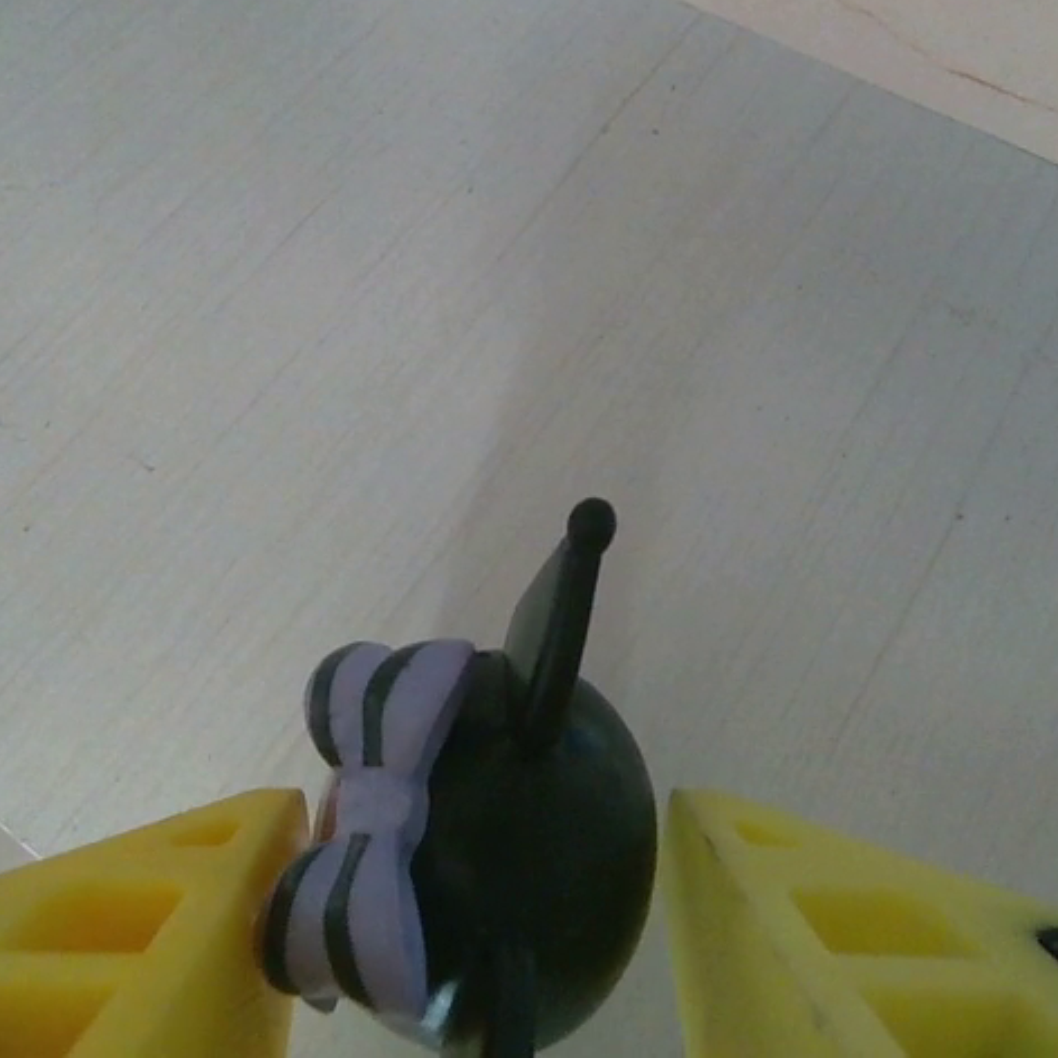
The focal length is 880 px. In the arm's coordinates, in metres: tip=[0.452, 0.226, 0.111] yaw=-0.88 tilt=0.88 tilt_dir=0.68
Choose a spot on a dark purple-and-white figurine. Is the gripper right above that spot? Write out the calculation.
Dark purple-and-white figurine: at (503, 846)
Going straight down, the gripper lands at: (488, 834)
Gap right in the image ≈ 0.000 m
Gap up in the image ≈ -0.003 m
Image right, in the arm's axes = (cos(yaw), sin(yaw)) = (cos(-0.88), sin(-0.88)) = (0.637, -0.771)
Image up, in the arm's axes = (-sin(yaw), cos(yaw)) = (0.771, 0.637)
Move = gap right · image right + gap up · image up = 0.000 · (0.637, -0.771) + (-0.003) · (0.771, 0.637) = (-0.002, -0.002) m
New position = tip + move = (0.452, 0.226) + (-0.002, -0.002) = (0.450, 0.224) m
Distance to move = √((-0.002)² + (-0.002)²) = 0.003 m
Lined up (within 0.02 m)? 0.003 < 0.02, so yes
